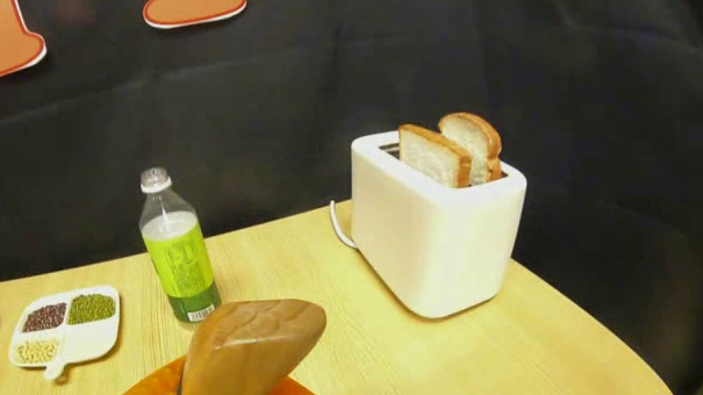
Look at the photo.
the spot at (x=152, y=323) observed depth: 38.1 cm
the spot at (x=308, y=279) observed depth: 46.8 cm
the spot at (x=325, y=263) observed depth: 49.9 cm
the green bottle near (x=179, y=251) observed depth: 32.8 cm
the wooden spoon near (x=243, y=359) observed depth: 8.1 cm
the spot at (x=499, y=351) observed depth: 33.5 cm
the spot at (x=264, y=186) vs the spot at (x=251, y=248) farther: the spot at (x=264, y=186)
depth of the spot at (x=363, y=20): 58.5 cm
